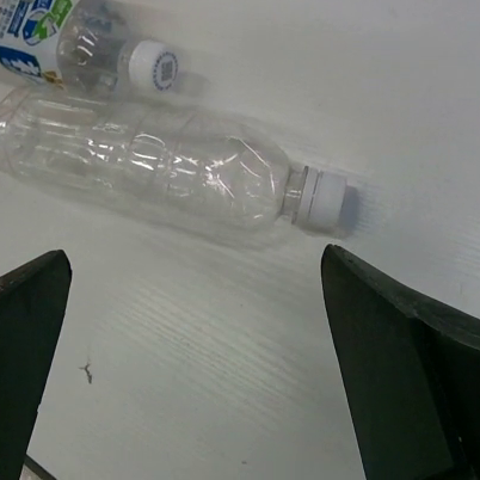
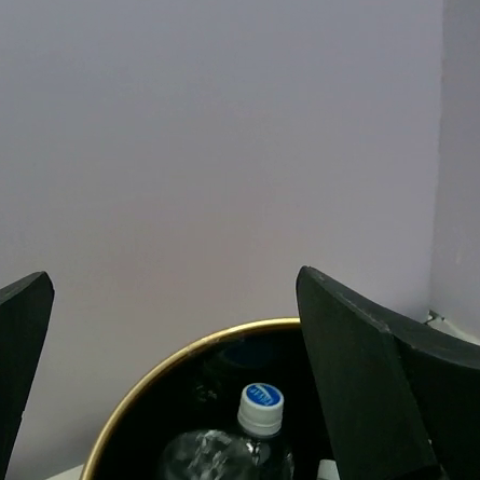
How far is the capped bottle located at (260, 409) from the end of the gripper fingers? 0.185 m.
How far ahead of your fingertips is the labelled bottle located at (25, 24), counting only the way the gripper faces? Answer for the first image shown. 0.195 m.
